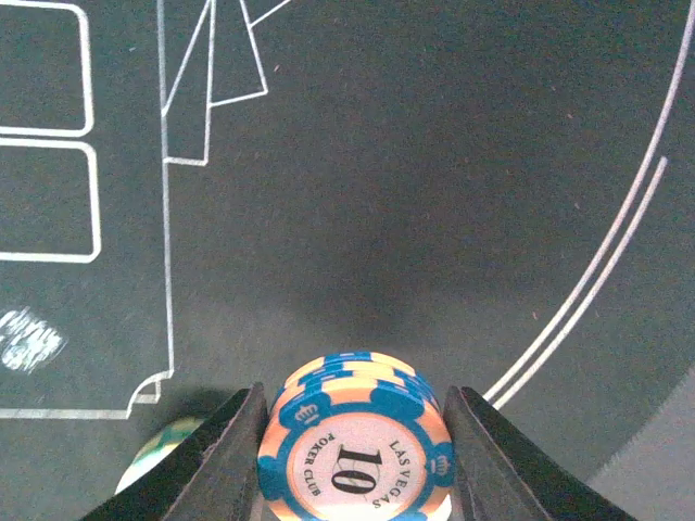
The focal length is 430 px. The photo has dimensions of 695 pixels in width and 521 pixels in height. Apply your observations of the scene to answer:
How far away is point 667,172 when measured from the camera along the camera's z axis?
130 millimetres

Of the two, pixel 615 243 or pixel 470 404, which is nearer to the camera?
pixel 470 404

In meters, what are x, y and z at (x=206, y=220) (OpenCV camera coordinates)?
(-0.040, -0.012, 0.124)

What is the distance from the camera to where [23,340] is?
12.7 centimetres

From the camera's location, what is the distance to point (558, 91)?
123 millimetres

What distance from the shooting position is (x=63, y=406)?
5.17 inches

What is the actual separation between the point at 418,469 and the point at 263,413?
0.034 metres

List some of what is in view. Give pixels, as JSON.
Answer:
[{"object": "blurry green chip", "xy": [159, 449]}]

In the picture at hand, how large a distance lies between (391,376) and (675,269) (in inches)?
4.45

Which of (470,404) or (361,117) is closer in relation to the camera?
(470,404)

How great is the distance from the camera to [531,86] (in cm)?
12.2

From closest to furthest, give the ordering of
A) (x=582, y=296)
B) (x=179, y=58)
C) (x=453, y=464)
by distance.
(x=453, y=464)
(x=179, y=58)
(x=582, y=296)

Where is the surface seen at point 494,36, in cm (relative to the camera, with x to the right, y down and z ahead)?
(4.3, -6.4, 11.9)

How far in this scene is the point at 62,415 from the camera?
0.132 metres

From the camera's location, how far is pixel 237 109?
0.118 m

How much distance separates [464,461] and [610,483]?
130mm

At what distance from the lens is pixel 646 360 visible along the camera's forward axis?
142 mm

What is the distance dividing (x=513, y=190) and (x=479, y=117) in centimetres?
2.4
